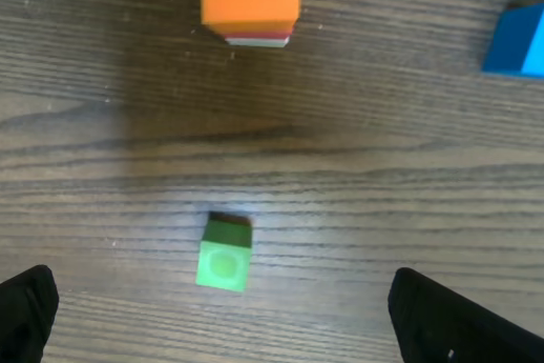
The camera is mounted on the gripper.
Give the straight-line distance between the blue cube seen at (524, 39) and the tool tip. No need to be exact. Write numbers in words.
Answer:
Fifteen centimetres
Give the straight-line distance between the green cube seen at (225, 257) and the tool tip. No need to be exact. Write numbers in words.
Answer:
Seven centimetres
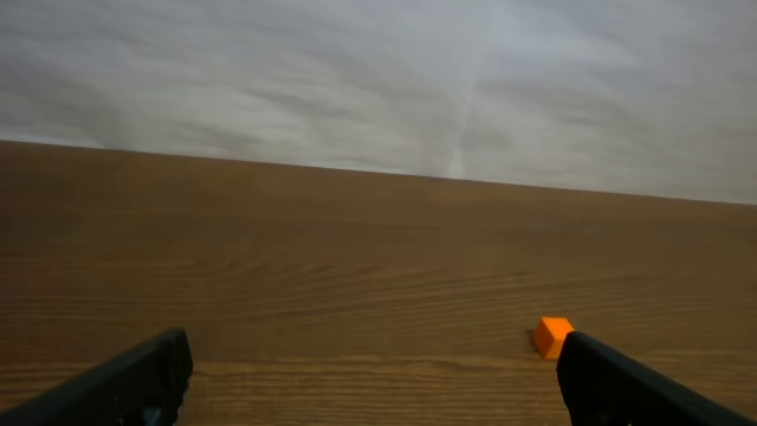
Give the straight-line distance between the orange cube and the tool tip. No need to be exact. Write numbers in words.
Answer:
Thirty centimetres
